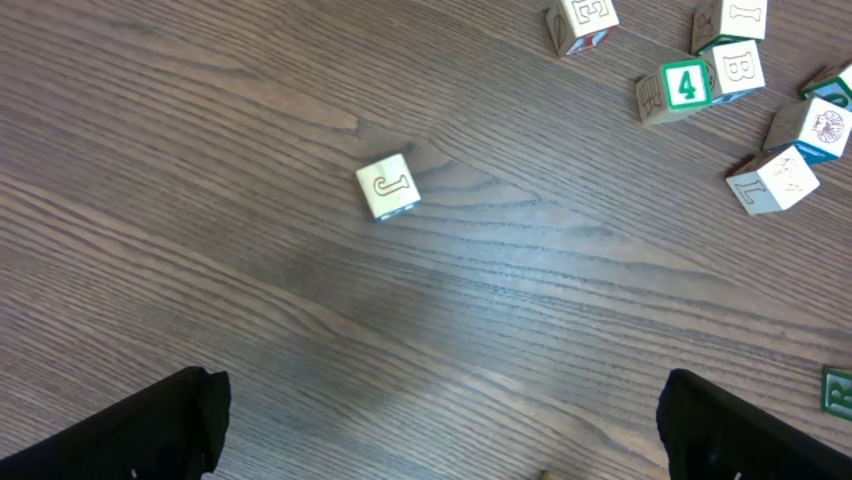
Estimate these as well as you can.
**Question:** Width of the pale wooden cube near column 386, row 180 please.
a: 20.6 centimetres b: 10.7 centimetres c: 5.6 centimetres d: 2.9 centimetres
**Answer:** d

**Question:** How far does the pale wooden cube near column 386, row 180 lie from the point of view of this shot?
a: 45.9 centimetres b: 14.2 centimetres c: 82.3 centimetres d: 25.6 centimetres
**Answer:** d

